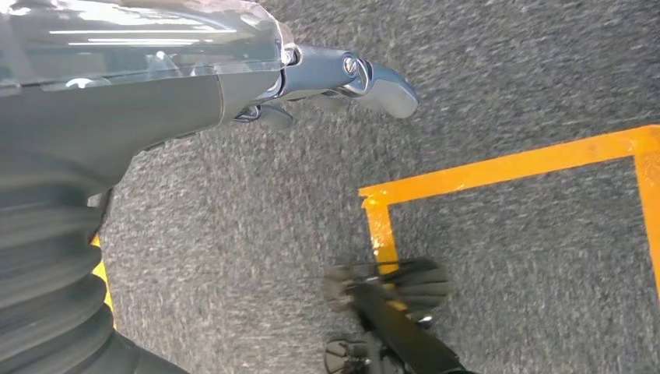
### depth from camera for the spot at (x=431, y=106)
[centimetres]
approx. 29.4 centimetres

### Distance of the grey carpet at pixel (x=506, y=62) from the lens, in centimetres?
approx. 28.0 centimetres

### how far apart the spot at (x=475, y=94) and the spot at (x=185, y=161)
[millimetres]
approx. 284 millimetres

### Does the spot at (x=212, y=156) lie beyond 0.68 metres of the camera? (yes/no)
no

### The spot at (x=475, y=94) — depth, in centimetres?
approx. 28.6 centimetres

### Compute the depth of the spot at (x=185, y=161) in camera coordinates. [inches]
approx. 13.5 inches

